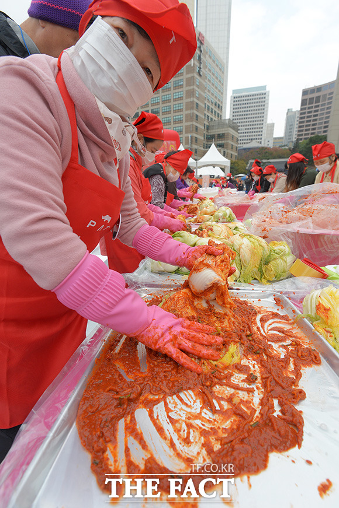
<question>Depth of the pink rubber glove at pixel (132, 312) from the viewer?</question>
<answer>0.548 m</answer>
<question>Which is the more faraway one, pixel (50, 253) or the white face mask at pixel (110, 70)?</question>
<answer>the white face mask at pixel (110, 70)</answer>
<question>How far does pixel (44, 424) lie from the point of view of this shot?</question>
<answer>0.494 m</answer>
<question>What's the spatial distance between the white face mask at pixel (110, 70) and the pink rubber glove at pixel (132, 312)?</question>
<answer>0.461 m</answer>
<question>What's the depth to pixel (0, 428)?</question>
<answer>0.579 m</answer>
